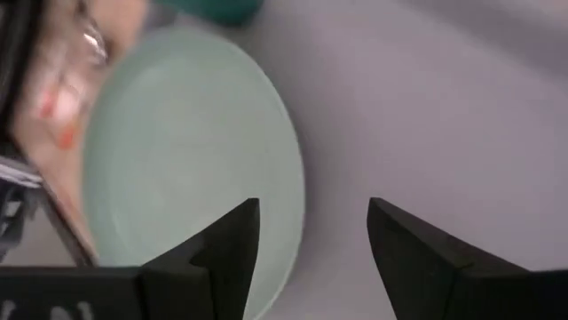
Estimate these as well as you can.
Determine whether the surface at (x=209, y=239) or the surface at (x=358, y=199) is closer to the camera. Format: JSON
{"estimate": "surface at (x=209, y=239)"}

Tell me the distance from the viewpoint to the surface at (x=377, y=185). (Unit: cm) Format: JSON
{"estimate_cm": 19.7}

Find the real distance, not the image one, between the surface at (x=59, y=185) and the surface at (x=358, y=199). (Unit: cm) Format: JSON
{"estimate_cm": 39.6}

Would you say the surface at (x=313, y=150) is behind the surface at (x=59, y=185), depth-wise, from the camera's view? Format: JSON
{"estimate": false}

Can you estimate how far the surface at (x=377, y=185) is from the surface at (x=313, y=150) (cm)? Format: JSON
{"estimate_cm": 5.2}

